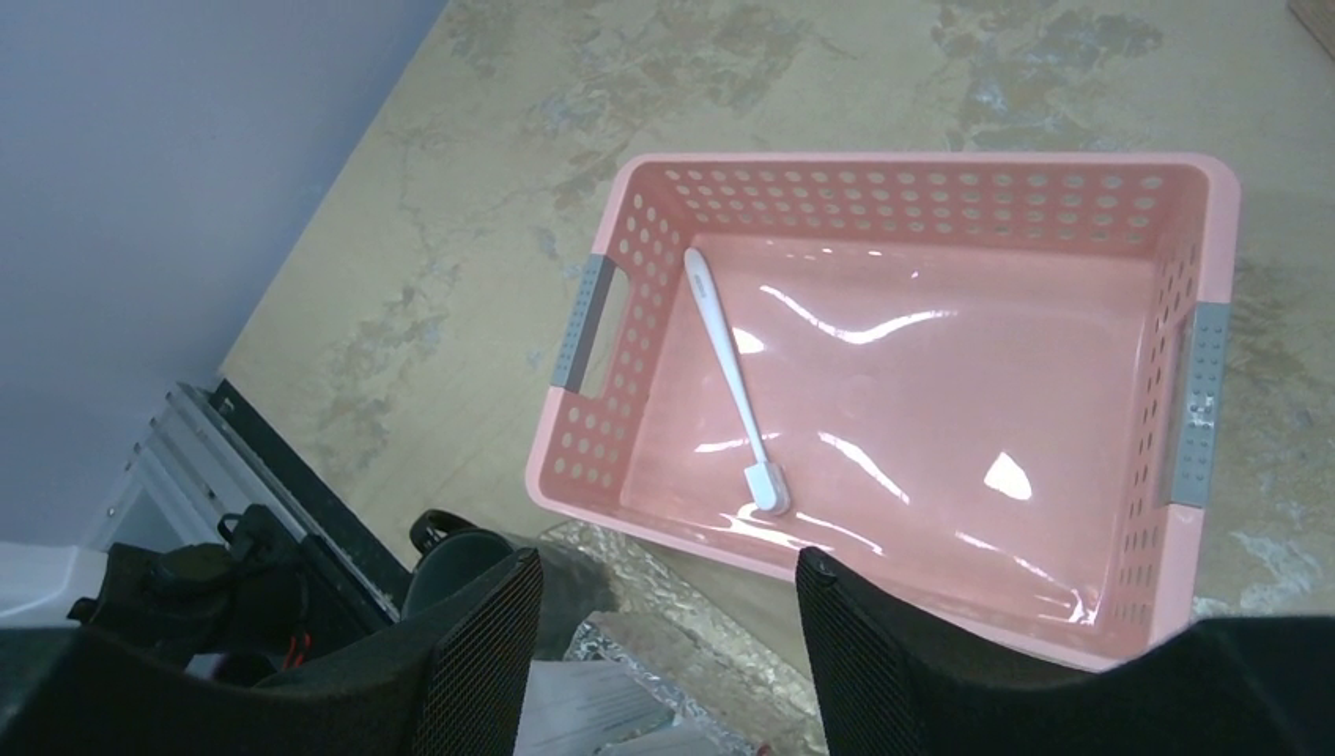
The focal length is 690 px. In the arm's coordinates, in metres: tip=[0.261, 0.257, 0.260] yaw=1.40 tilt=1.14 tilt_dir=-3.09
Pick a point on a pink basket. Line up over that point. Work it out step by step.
Pink basket: pixel (975, 298)
Where the gripper would land: (872, 602)
Offset right in the picture ≈ 0.073 m
Offset up in the picture ≈ 0.159 m
Picture right, in the arm's axes = (cos(yaw), sin(yaw)) = (cos(1.40), sin(1.40)) = (0.170, 0.985)
Picture up, in the arm's axes = (-sin(yaw), cos(yaw)) = (-0.985, 0.170)
Move = offset right × picture right + offset up × picture up = 0.073 × (0.170, 0.985) + 0.159 × (-0.985, 0.170) = (-0.144, 0.099) m
Target = tip + move = (0.261, 0.257) + (-0.144, 0.099) = (0.117, 0.356) m
Distance to move = √((-0.144)² + 0.099²) = 0.175 m
Lined up to begin with (within 0.02 m)? 0.175 ≥ 0.02, so no
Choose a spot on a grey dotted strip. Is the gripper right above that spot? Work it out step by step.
Grey dotted strip: pixel (600, 268)
Where the gripper would land: (872, 602)
Offset right in the picture ≈ -0.118 m
Offset up in the picture ≈ 0.180 m
Picture right, in the arm's axes = (cos(yaw), sin(yaw)) = (cos(1.40), sin(1.40)) = (0.170, 0.985)
Picture up, in the arm's axes = (-sin(yaw), cos(yaw)) = (-0.985, 0.170)
Move = offset right × picture right + offset up × picture up = -0.118 × (0.170, 0.985) + 0.180 × (-0.985, 0.170) = (-0.197, -0.086) m
Target = tip + move = (0.261, 0.257) + (-0.197, -0.086) = (0.064, 0.171) m
Distance to move = √((-0.197)² + (-0.086)²) = 0.215 m
Lined up (within 0.02 m)? 0.215 ≥ 0.02, so no
